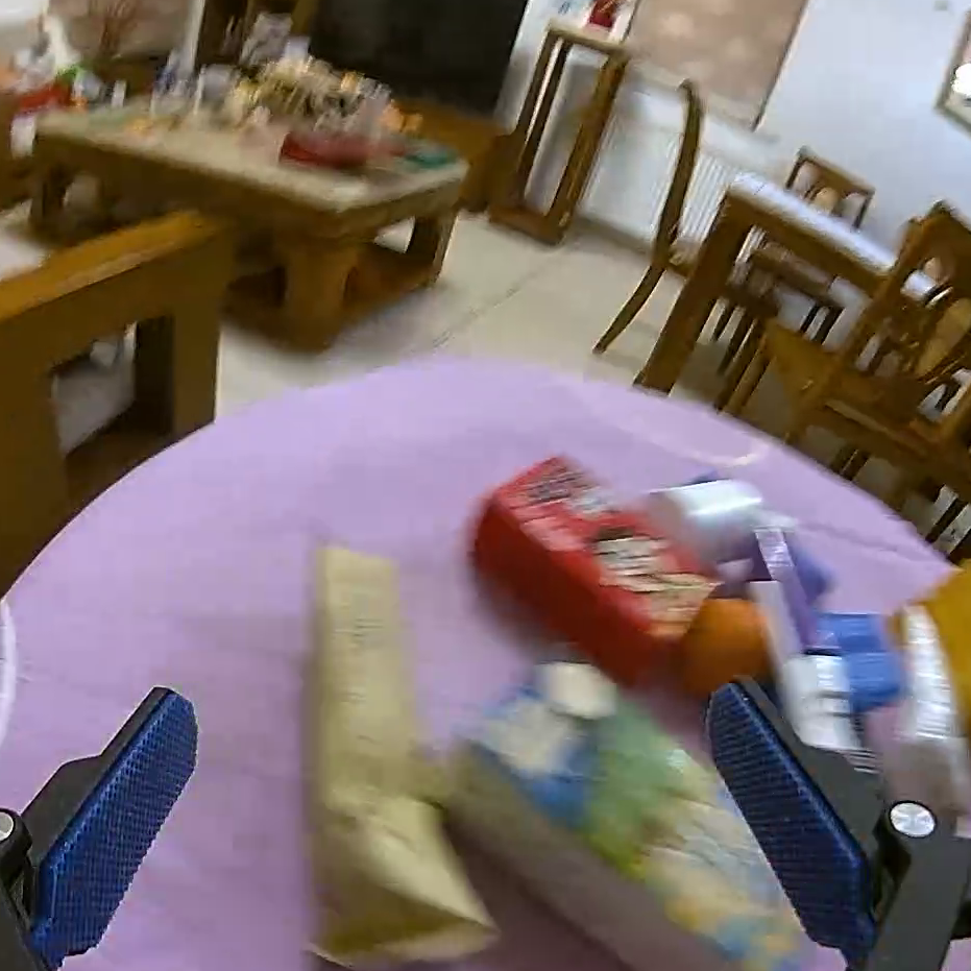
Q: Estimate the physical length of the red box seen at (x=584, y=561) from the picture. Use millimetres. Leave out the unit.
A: 85
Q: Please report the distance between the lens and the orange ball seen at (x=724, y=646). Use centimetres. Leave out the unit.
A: 21.5
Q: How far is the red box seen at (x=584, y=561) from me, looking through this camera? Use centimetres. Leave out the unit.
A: 22.1
